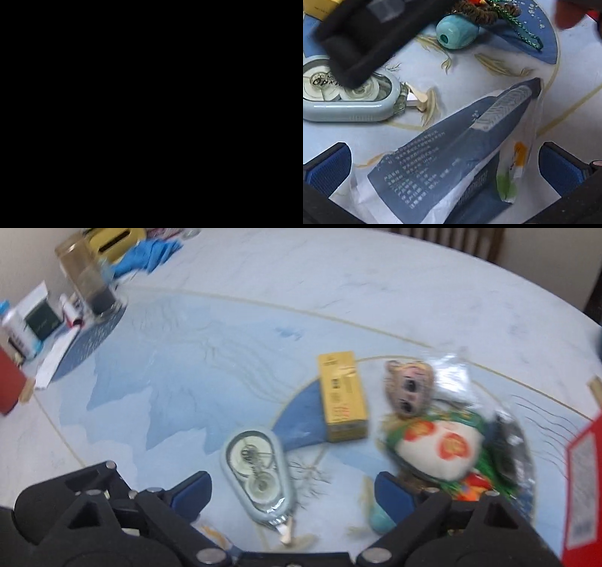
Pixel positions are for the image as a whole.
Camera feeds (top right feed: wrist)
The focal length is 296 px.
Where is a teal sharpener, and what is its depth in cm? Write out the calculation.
Position in the image: (457, 35)
Endpoints: (444, 47), (467, 17)
Size in pixels = sqrt((467 - 444)^2 + (47 - 17)^2) = 38 px
True size: about 3.2 cm
Depth = focal length * true size / size in pixels = 296 * 3.2 / 38 = 24.9 cm
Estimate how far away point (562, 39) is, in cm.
28.1
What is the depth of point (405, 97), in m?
0.199
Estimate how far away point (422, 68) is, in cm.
23.0
